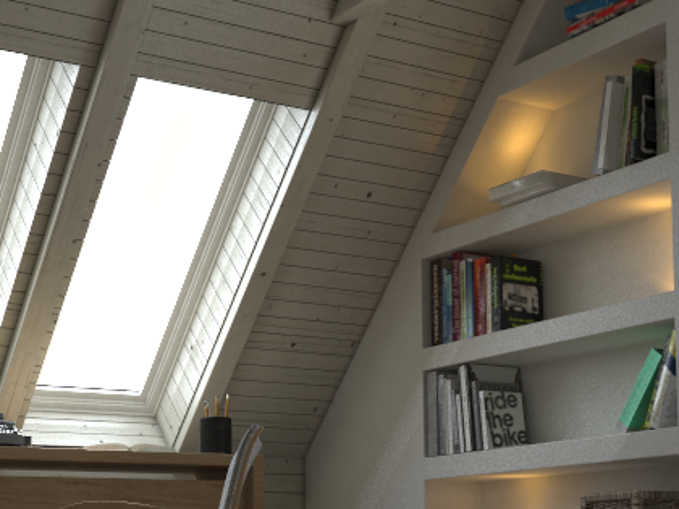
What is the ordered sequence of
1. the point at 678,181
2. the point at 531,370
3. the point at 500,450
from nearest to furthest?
1. the point at 678,181
2. the point at 500,450
3. the point at 531,370

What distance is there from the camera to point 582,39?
3708 millimetres

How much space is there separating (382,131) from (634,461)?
1.19 m

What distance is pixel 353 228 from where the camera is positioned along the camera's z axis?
13.7 feet

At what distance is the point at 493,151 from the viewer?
4103 mm

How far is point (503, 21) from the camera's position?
3.96 meters

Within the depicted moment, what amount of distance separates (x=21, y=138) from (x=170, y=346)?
0.89m

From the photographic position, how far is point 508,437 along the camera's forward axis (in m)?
3.93

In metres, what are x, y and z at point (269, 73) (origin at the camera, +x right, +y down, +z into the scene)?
(-0.18, -0.46, 3.78)

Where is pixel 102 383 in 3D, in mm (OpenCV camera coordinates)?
(-743, 409, 4515)

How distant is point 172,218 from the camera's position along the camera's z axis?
4.25 meters

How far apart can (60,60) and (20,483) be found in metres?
1.06

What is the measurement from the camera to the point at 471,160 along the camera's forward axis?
161 inches

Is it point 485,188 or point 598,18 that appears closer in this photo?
point 598,18

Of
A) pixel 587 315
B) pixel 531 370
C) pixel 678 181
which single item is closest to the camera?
pixel 678 181

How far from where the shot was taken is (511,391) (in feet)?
13.2

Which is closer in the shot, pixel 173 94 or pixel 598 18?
pixel 598 18

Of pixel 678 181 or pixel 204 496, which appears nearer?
pixel 678 181

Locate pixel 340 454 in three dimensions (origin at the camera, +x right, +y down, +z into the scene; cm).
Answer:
(0, 64, 450)

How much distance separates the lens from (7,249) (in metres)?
3.92

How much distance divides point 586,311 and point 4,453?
1.51m

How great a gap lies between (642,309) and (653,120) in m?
0.47

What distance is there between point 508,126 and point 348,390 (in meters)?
1.00
